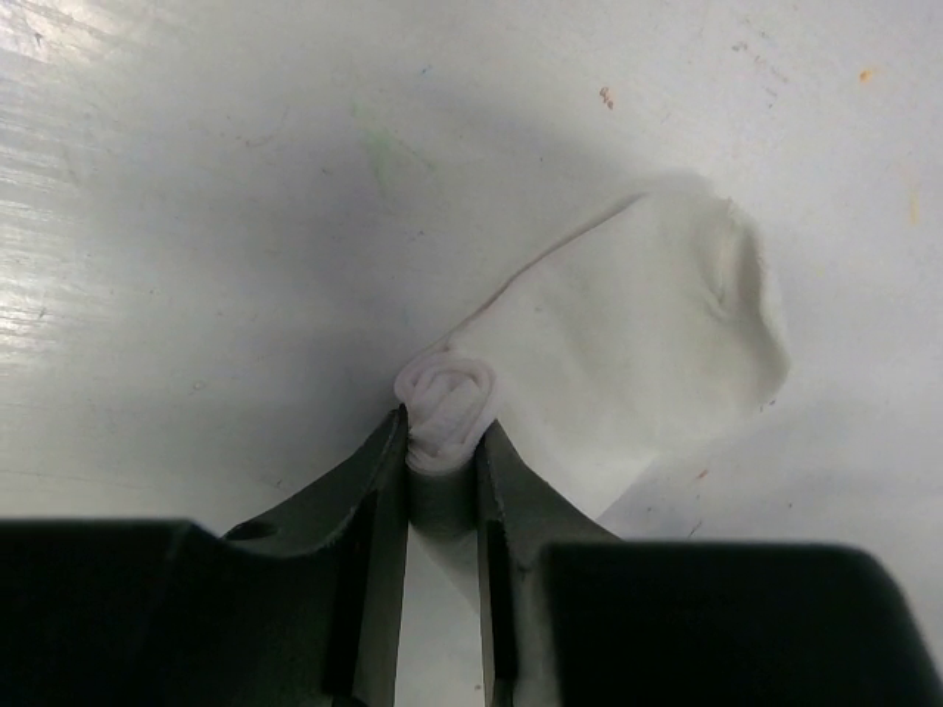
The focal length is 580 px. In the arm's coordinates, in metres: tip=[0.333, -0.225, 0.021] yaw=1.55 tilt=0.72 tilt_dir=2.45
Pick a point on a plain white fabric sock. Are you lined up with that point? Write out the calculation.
Plain white fabric sock: at (637, 342)
Where the gripper would land if it went straight down: (446, 425)
Error right in the image ≈ 0.071 m
Error up in the image ≈ 0.010 m
Image right, in the arm's axes = (cos(yaw), sin(yaw)) = (cos(1.55), sin(1.55)) = (0.021, 1.000)
Image up, in the arm's axes = (-sin(yaw), cos(yaw)) = (-1.000, 0.021)
Move = error right × image right + error up × image up = 0.071 × (0.021, 1.000) + 0.010 × (-1.000, 0.021) = (-0.009, 0.071) m
Goal = tip + move = (0.333, -0.225) + (-0.009, 0.071) = (0.324, -0.154) m
Length of the move = √((-0.009)² + 0.071²) = 0.072 m
Lined up (within 0.02 m)? 0.072 ≥ 0.02, so no
